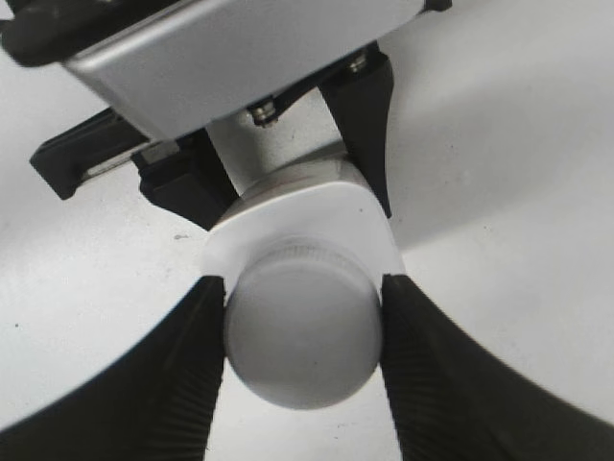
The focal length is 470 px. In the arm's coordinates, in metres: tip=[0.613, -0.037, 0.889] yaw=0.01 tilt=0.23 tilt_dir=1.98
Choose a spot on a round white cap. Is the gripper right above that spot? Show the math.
Round white cap: at (302, 331)
Going straight down, the gripper lands at: (304, 311)
Error right in the picture ~ 0.000 m
Error up in the picture ~ 0.003 m
Picture right, in the arm's axes = (cos(yaw), sin(yaw)) = (cos(0.01), sin(0.01)) = (1.000, 0.010)
Picture up, in the arm's axes = (-sin(yaw), cos(yaw)) = (-0.010, 1.000)
Move = error right * picture right + error up * picture up = 0.000 * (1.000, 0.010) + 0.003 * (-0.010, 1.000) = (0.000, 0.003) m
Goal = tip + move = (0.613, -0.037) + (0.000, 0.003) = (0.613, -0.034) m
Length of the move = sqrt(0.000**2 + 0.003**2) = 0.003 m
Lined up (within 0.02 m)? 0.003 < 0.02, so yes
